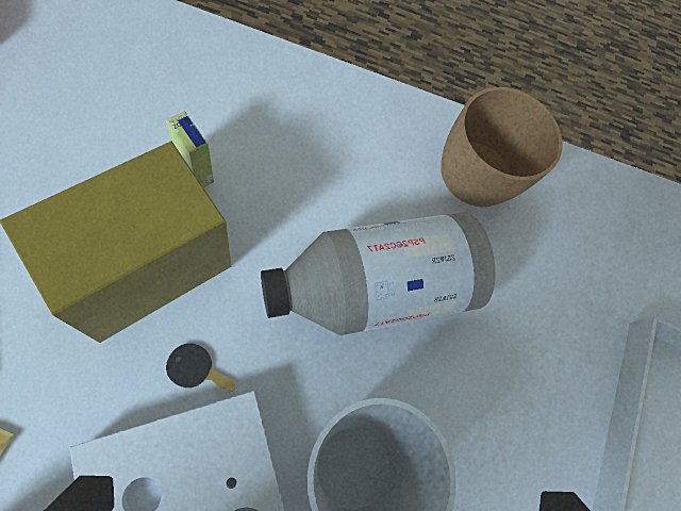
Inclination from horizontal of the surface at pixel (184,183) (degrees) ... 0°
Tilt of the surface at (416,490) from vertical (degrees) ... 9°
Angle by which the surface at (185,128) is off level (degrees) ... 0°
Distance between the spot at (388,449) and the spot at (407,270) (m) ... 0.116 m
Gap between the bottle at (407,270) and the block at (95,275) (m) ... 0.024 m
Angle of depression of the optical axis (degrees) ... 68°
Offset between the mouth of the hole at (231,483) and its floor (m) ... 0.010 m
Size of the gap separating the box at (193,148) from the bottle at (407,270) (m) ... 0.086 m
